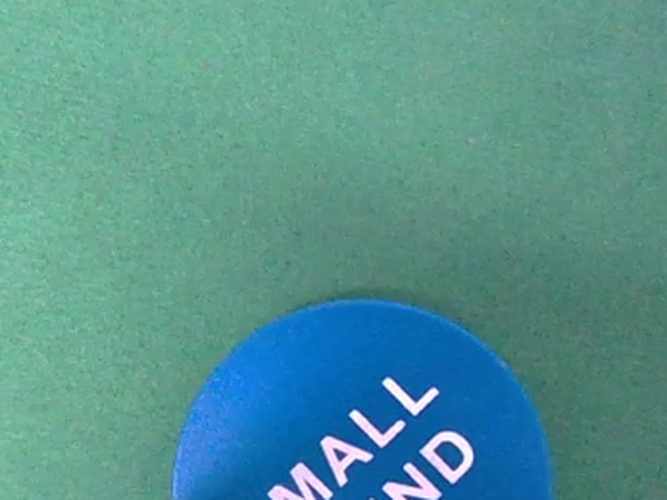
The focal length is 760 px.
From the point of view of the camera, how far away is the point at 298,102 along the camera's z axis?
0.324ft

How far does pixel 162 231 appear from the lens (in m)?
0.10

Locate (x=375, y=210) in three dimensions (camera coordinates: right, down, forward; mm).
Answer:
(5, -5, 98)

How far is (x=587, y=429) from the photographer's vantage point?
0.10 m

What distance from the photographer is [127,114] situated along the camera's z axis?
0.10 metres

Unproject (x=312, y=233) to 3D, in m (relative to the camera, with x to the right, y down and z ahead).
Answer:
(-0.003, -0.002, 0.098)

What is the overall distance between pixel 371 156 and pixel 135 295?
3.5 centimetres

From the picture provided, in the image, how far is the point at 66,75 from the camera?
3.95 inches

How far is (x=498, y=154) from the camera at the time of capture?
97mm

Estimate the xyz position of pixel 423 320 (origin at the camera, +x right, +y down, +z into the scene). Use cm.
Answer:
(1.1, 0.9, 9.3)

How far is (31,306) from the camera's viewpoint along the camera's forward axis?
0.10 metres

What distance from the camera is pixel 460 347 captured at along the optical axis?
0.302 ft

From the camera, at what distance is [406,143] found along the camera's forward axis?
0.321 feet

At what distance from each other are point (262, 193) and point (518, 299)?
0.04 meters

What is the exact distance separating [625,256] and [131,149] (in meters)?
0.07

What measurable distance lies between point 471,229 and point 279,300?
0.086 feet

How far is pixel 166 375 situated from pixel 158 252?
0.052 ft

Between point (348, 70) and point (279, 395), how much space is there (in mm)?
42
